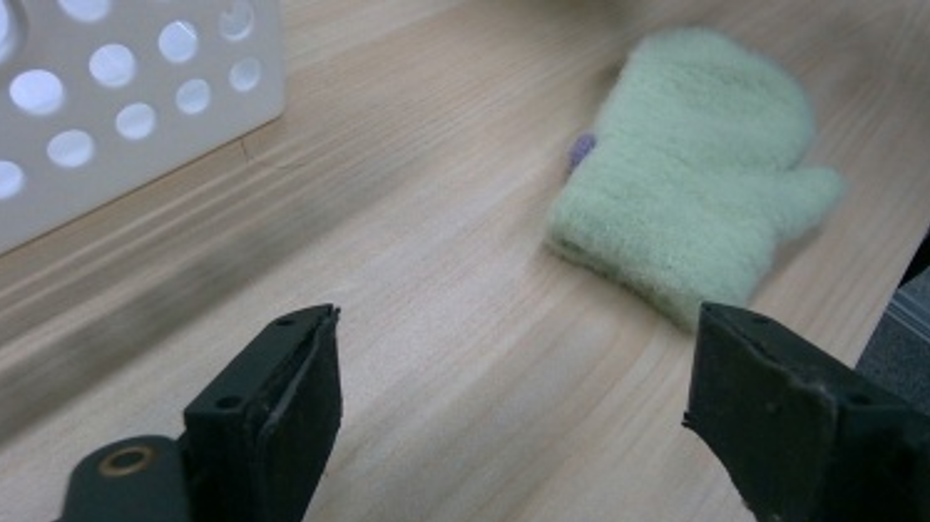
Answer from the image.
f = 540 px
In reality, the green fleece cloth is 0.068 meters wide.
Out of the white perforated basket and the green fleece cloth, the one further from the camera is the green fleece cloth.
